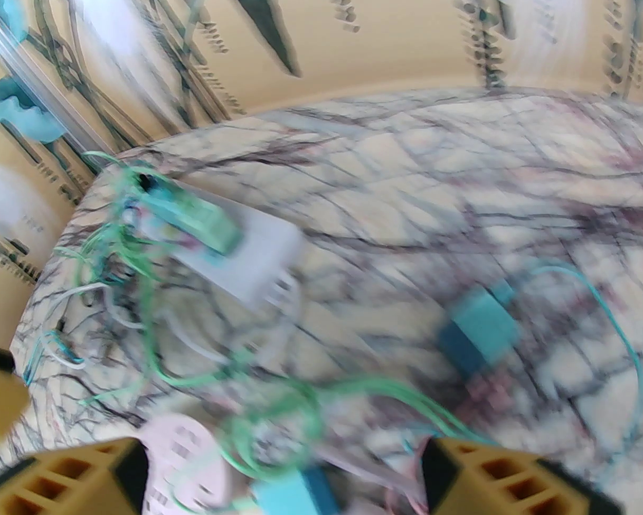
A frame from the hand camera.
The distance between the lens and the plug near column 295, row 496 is 17 cm.
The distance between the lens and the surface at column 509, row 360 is 20 cm.
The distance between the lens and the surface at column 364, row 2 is 33 cm.
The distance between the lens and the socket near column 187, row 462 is 21 cm.
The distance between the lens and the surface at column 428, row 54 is 37 cm.
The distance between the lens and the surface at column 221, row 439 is 24 cm.
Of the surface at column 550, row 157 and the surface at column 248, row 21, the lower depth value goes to the surface at column 550, row 157.
